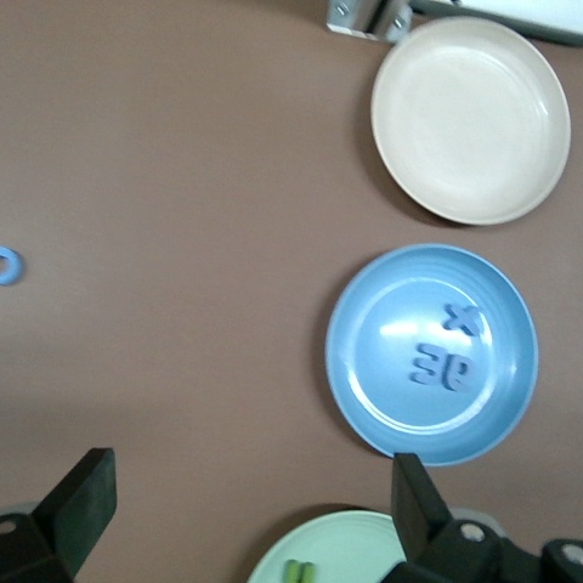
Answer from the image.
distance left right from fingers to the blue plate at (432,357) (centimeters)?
15 centimeters to the right
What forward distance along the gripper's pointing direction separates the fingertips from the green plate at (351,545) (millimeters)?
234 millimeters
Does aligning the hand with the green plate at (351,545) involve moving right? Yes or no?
yes
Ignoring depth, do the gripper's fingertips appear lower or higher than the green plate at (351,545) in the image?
higher
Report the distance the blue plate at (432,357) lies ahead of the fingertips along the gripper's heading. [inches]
11 inches
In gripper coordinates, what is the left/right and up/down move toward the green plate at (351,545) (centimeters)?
7 centimeters to the right and 18 centimeters down
